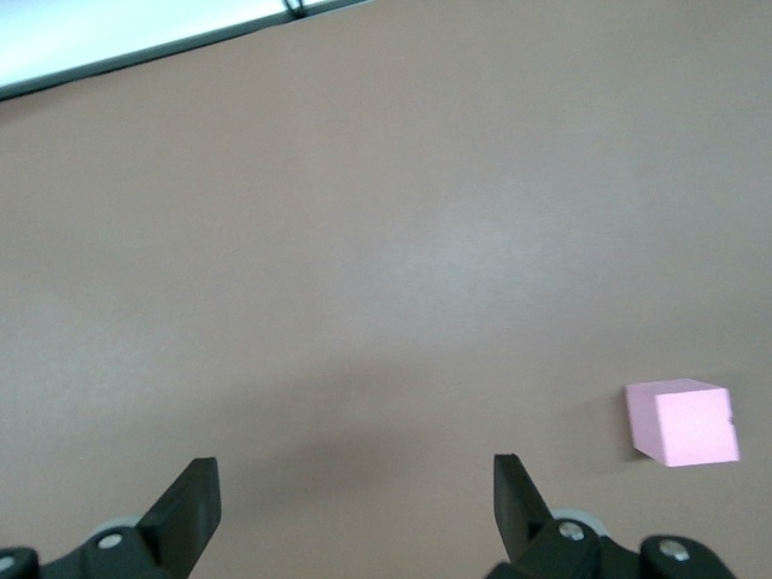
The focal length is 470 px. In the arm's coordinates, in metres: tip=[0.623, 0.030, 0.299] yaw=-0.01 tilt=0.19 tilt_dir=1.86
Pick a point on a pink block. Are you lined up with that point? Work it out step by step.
Pink block: pixel (682, 425)
Going straight down, the gripper lands at: (392, 370)
Offset right in the image ≈ 0.247 m
Offset up in the image ≈ -0.045 m
Image right, in the arm's axes = (cos(yaw), sin(yaw)) = (cos(-0.01), sin(-0.01)) = (1.000, -0.010)
Image up, in the arm's axes = (-sin(yaw), cos(yaw)) = (0.010, 1.000)
Move = offset right × image right + offset up × image up = 0.247 × (1.000, -0.010) + (-0.045) × (0.010, 1.000) = (0.247, -0.047) m
Goal = tip + move = (0.623, 0.030) + (0.247, -0.047) = (0.870, -0.017) m
Distance to move = √(0.247² + (-0.047)²) = 0.251 m
Lined up (within 0.02 m)? 0.251 ≥ 0.02, so no
